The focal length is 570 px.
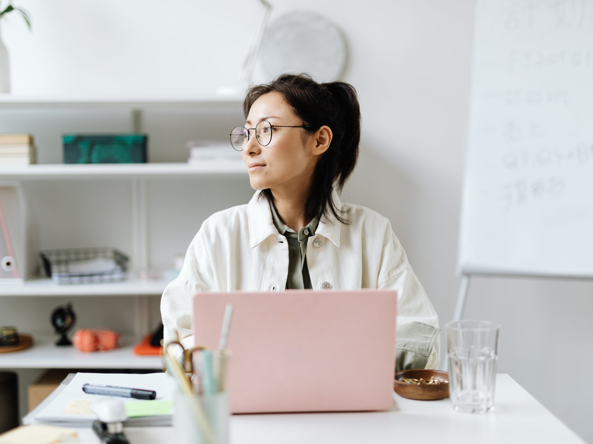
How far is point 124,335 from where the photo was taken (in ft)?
7.61

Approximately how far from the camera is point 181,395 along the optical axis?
26.9 inches

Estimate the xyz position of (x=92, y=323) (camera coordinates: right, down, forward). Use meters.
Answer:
(-0.84, 0.42, 2.32)

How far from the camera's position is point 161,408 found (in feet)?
2.95

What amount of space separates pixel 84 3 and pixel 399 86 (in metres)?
1.29

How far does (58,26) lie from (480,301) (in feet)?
6.61

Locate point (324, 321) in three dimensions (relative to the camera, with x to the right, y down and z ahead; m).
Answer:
(0.04, 0.15, 0.84)

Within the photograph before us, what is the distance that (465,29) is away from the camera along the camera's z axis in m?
2.26

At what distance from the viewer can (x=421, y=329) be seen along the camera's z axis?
3.91 feet

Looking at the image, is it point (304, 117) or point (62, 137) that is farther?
point (62, 137)

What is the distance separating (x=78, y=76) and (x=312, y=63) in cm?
93

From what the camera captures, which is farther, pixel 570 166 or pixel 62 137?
pixel 62 137

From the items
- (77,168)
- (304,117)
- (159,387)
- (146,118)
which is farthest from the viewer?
(146,118)

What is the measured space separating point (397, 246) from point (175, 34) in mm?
1314

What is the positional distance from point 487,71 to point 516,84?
0.30 ft

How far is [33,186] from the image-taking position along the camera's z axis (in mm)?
2289

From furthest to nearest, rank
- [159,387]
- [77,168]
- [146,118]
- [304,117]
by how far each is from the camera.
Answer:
[146,118] → [77,168] → [304,117] → [159,387]

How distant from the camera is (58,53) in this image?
2.25m

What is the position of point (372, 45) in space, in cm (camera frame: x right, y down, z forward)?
(30, -70, 226)

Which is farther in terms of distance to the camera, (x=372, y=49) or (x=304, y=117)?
(x=372, y=49)

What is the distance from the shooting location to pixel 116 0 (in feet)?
7.37

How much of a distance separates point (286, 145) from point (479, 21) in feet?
2.42

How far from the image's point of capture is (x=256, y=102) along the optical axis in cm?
153
